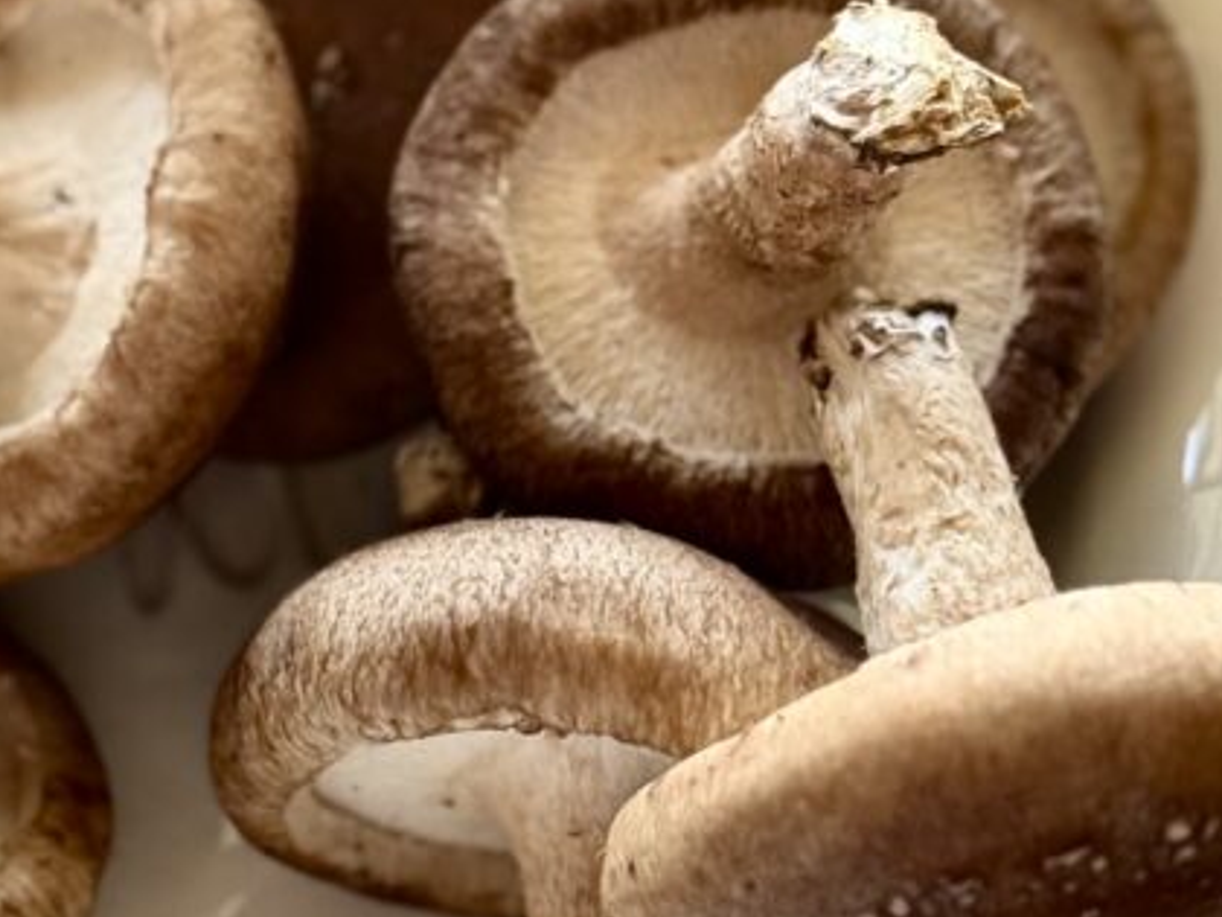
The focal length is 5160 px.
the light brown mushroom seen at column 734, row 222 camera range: 38.1 centimetres
